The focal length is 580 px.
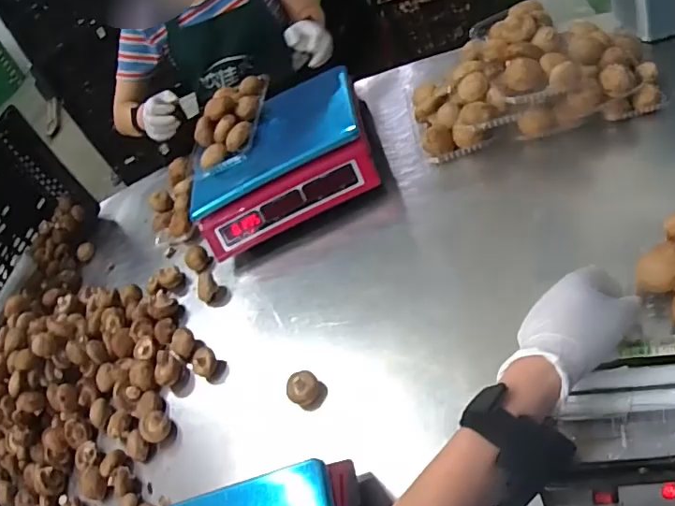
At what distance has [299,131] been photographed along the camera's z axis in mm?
888

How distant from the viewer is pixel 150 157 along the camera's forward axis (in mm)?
2254

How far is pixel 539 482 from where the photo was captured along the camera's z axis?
0.352 m

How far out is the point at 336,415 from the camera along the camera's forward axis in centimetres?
69.1

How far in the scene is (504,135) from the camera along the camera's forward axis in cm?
82.5

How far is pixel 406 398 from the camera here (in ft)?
2.176

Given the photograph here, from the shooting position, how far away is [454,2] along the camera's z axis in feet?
5.826

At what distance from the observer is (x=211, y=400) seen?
801 mm

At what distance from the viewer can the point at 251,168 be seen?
882 mm
